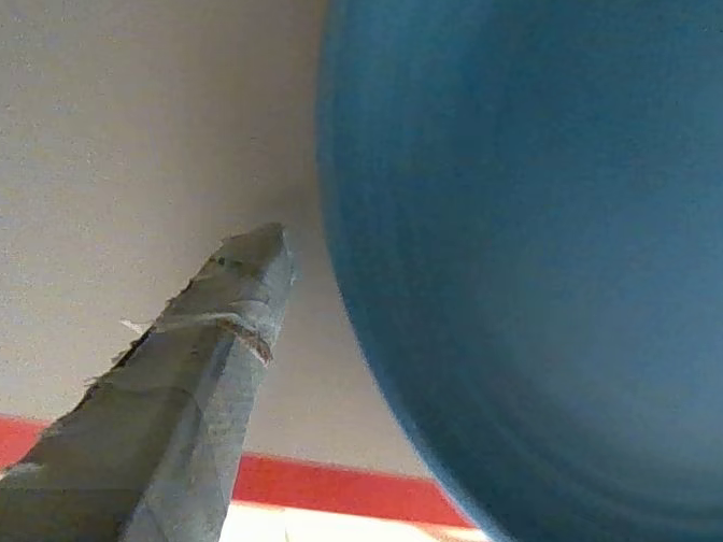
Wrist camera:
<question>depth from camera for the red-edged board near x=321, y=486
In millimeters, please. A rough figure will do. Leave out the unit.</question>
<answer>141</answer>
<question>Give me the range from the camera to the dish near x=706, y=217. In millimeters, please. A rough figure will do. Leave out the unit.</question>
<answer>157</answer>
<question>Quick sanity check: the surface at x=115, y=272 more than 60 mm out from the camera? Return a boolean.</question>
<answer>true</answer>
